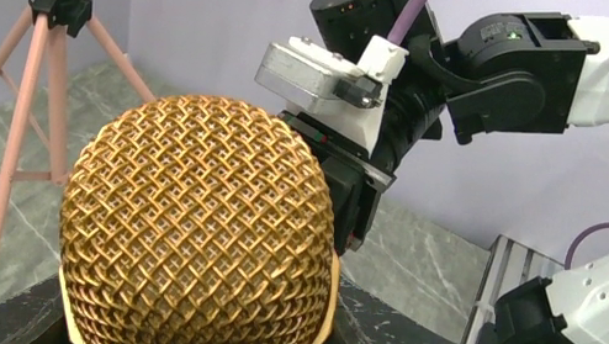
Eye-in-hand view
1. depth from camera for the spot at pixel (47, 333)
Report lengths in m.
0.077 m
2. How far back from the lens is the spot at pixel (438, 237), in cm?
78.3 cm
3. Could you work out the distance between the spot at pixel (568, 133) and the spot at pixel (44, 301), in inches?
29.0 in
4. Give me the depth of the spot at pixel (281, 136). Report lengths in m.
0.086 m
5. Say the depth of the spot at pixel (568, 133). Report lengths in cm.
72.0 cm
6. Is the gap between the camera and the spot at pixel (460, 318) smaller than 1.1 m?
yes
